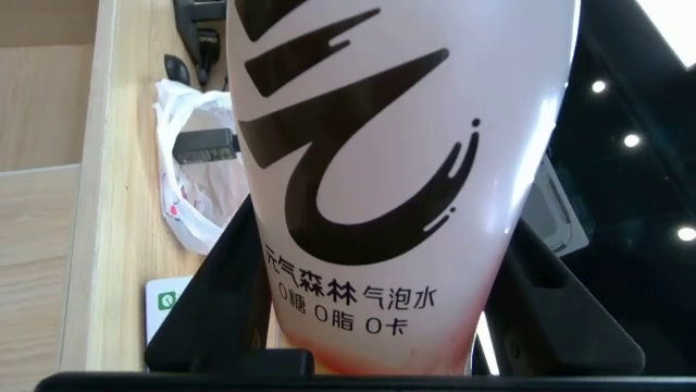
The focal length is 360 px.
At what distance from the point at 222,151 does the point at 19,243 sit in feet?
1.236

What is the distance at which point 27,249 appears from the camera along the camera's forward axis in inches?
11.42

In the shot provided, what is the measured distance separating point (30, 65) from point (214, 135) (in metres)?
0.894

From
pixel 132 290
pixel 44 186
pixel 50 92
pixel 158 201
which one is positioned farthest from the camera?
pixel 50 92

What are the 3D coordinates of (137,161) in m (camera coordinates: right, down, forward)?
(-0.271, -0.046, 0.462)

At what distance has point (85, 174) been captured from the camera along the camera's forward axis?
1.104 ft

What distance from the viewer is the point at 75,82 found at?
3.441 feet

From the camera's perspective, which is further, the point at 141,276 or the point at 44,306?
the point at 141,276

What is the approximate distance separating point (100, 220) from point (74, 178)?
4.8 centimetres

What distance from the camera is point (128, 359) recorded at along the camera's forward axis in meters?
0.352

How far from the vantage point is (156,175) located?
52.0 cm

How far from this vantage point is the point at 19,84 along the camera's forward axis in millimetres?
1027

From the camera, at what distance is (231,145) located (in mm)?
635

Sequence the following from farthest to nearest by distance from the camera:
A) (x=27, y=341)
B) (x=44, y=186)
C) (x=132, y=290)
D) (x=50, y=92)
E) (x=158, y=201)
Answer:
(x=50, y=92)
(x=158, y=201)
(x=132, y=290)
(x=44, y=186)
(x=27, y=341)

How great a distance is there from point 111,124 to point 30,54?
38.69 inches

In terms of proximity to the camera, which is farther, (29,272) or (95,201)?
(95,201)

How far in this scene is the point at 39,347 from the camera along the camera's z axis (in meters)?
0.260

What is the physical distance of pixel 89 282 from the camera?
0.315 metres

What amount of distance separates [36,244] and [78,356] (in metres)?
0.099

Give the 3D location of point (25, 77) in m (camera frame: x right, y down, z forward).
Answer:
(-0.939, -0.351, 1.039)

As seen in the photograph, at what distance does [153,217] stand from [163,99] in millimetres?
176

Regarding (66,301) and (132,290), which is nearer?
(66,301)

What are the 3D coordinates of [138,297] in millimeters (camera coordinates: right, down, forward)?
(-231, 113, 397)
